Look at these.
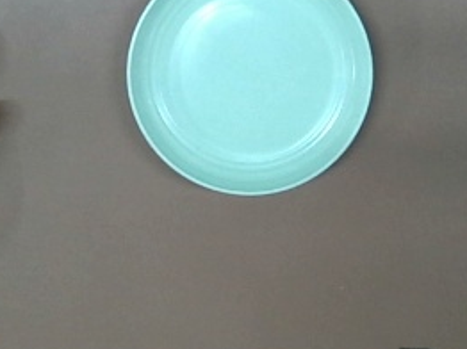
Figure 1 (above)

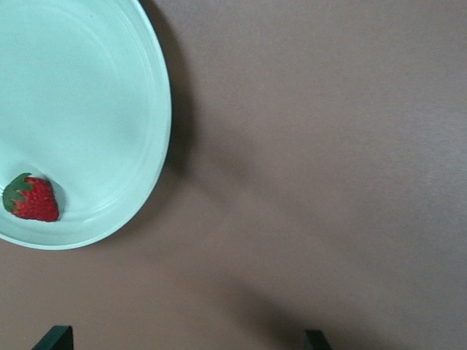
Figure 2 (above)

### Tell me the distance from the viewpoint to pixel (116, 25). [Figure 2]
about 23.4 centimetres

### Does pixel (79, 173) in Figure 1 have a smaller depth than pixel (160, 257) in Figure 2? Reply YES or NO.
NO

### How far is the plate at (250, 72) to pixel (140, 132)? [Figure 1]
about 10.9 centimetres

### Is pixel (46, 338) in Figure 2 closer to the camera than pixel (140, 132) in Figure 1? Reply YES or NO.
YES

